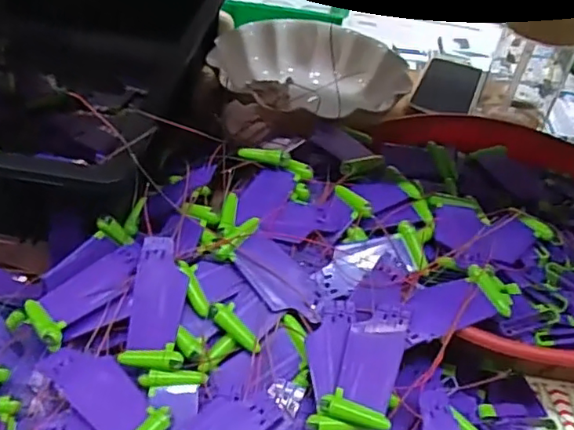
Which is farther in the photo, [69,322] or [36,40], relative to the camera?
[36,40]

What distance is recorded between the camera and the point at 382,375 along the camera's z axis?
36.5cm

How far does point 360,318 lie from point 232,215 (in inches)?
4.92

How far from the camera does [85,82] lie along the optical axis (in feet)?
2.068

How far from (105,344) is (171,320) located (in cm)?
5.1

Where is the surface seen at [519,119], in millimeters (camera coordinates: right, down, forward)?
(272, -111, 664)

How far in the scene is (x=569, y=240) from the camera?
498mm

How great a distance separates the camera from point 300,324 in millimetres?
399

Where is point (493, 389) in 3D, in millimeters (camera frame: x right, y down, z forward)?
(166, 140, 457)

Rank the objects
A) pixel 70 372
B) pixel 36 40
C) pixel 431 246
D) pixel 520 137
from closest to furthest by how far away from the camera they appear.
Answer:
pixel 70 372
pixel 431 246
pixel 520 137
pixel 36 40

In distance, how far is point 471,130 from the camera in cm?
63.4

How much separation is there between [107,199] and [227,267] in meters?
0.133

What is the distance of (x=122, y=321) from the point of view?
1.293 ft

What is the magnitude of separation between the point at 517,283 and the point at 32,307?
0.364 m

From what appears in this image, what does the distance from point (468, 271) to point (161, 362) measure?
22.9cm

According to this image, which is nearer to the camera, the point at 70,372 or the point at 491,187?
the point at 70,372

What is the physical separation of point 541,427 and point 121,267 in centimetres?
33.9

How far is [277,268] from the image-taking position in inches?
16.09

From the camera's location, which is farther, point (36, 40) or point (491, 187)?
point (36, 40)

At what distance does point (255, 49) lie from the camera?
0.696m

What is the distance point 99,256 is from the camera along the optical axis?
42.2 centimetres

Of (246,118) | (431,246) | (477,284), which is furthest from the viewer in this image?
(246,118)

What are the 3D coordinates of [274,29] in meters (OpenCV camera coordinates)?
(-0.015, -0.232, 0.710)
